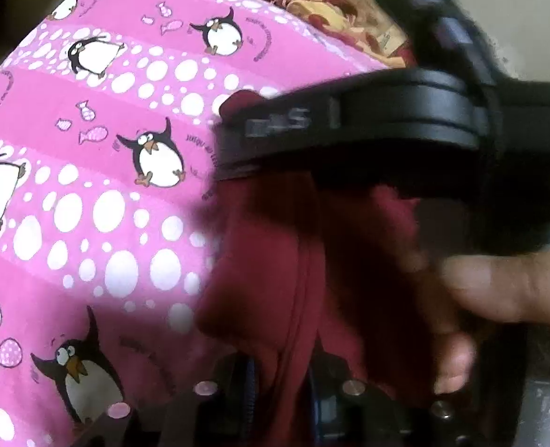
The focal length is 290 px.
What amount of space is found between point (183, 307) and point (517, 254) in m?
0.143

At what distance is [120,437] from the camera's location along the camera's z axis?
0.049 m

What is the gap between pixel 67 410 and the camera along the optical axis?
0.268 feet

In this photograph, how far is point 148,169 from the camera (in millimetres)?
165

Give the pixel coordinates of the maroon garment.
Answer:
(285,280)

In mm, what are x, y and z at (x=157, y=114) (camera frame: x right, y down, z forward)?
(-84, -81, 186)

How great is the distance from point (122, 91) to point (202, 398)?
21.0cm

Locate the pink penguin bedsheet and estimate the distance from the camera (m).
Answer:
(50, 205), 0.124 m

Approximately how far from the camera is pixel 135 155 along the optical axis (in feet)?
0.539

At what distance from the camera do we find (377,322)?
0.146m

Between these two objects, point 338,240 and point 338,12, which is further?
point 338,12

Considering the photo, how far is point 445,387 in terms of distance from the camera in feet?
0.260

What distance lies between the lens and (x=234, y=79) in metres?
0.216

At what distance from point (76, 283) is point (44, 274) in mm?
19

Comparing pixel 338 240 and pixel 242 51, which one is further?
pixel 242 51

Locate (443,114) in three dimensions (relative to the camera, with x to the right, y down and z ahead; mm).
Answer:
(39, -27, 57)

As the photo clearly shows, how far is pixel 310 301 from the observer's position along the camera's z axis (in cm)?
10.3

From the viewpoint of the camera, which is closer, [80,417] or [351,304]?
[80,417]

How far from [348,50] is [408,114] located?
1.146 feet
